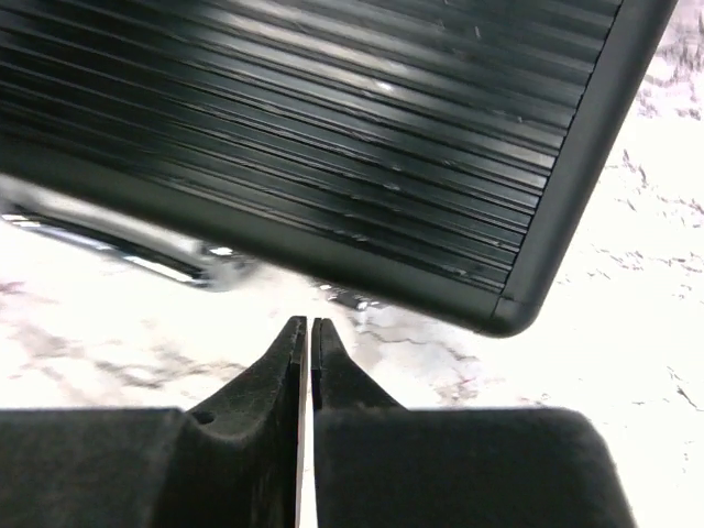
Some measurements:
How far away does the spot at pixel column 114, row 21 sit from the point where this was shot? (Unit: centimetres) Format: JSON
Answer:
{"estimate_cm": 11.8}
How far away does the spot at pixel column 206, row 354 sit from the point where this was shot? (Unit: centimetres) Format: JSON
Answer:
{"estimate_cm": 20.8}
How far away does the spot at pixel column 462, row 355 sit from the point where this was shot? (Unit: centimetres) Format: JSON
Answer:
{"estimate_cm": 19.8}
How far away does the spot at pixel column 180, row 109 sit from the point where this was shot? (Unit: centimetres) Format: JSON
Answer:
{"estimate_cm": 12.1}
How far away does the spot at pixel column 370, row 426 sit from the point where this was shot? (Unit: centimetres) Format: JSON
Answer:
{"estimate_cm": 3.3}
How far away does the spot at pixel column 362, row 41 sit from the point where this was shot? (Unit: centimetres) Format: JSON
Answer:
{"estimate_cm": 11.4}
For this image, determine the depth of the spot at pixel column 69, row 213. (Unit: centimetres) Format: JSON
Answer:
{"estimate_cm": 19.6}
